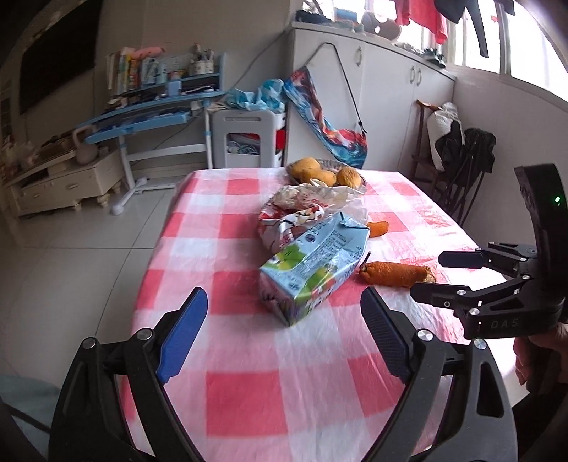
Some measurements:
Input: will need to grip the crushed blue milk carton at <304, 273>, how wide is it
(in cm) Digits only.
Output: 6.1
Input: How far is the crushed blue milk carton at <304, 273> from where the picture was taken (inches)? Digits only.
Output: 7.2
